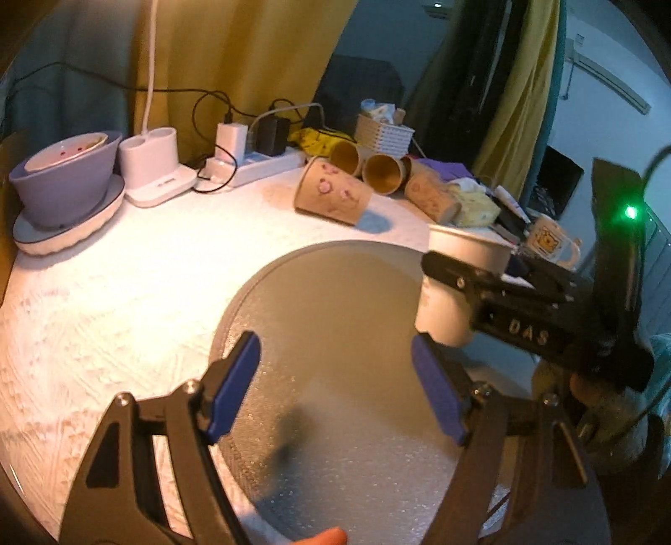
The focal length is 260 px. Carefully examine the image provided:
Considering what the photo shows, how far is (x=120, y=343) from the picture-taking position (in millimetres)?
127

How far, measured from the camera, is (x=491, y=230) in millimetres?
454

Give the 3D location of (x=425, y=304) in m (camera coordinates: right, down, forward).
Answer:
(0.071, 0.026, 0.187)

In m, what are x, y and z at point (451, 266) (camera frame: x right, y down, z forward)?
(0.074, -0.003, 0.149)

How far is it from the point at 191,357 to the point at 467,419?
0.513 ft

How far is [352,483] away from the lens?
0.106 meters

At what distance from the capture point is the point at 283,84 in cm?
34.3

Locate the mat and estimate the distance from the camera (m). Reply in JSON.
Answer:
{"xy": [336, 336], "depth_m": 0.187}

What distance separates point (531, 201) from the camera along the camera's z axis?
3.711ft

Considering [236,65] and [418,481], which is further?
[236,65]

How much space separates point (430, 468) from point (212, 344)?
0.165 meters

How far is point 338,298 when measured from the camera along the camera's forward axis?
21.6 cm

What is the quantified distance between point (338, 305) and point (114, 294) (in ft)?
0.629

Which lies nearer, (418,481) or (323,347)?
(418,481)

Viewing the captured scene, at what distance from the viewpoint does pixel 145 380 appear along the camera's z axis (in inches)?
4.62

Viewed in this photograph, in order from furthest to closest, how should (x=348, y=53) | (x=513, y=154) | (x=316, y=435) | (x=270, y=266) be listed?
(x=513, y=154)
(x=348, y=53)
(x=270, y=266)
(x=316, y=435)

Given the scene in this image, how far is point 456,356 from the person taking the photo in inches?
7.58

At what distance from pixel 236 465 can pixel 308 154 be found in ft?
1.532
